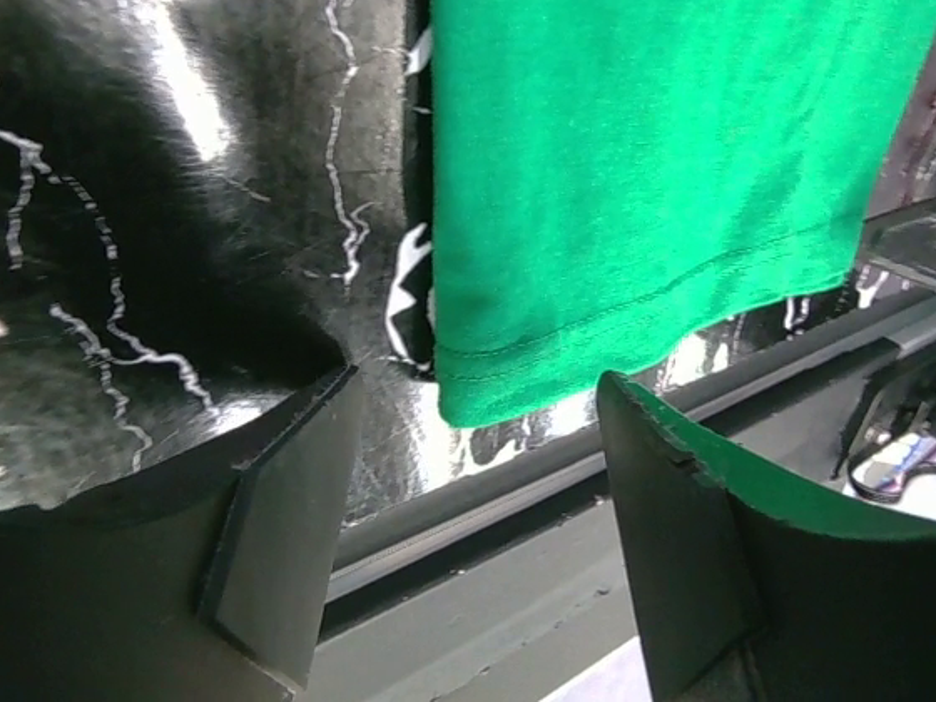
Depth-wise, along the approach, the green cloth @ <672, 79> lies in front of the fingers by 59 millimeters.
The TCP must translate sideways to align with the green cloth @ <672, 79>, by 46 millimeters right.
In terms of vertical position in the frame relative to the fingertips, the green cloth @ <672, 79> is further up.
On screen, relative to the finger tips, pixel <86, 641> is lower.
